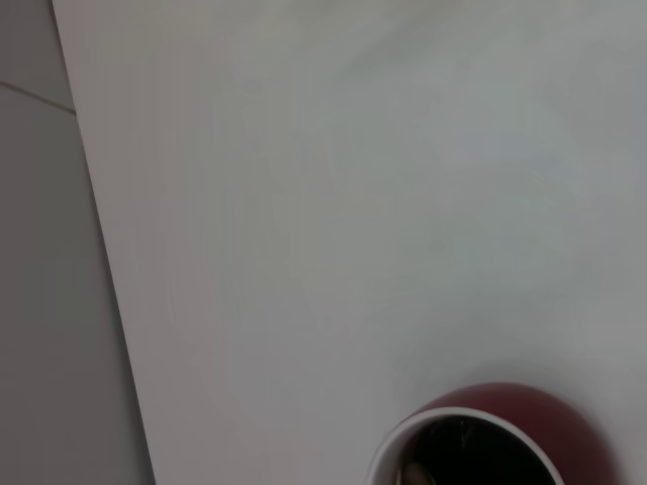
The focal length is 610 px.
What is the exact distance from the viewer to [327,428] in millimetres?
354

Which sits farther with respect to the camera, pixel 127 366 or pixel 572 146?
pixel 127 366

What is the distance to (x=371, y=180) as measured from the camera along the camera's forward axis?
363 millimetres

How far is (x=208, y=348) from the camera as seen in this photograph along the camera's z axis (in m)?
0.409

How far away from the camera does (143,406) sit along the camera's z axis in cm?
43.3

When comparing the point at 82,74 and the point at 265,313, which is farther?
the point at 82,74

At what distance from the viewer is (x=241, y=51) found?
43.5 centimetres

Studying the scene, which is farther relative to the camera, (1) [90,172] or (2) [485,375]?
(1) [90,172]

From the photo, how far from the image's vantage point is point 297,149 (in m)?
0.395

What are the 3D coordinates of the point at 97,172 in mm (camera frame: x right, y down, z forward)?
(-177, -59, 500)

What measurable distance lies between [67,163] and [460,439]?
1.222 feet

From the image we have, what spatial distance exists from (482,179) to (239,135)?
0.577 ft

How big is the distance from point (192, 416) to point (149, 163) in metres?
0.191

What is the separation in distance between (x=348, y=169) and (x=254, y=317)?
11.2 centimetres

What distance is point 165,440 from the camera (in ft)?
1.370

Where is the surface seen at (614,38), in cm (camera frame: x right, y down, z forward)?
(14.5, -10.1, 30.3)

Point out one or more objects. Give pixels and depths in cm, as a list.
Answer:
- red cup (551, 419): 29.0 cm

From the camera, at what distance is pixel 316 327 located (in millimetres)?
367
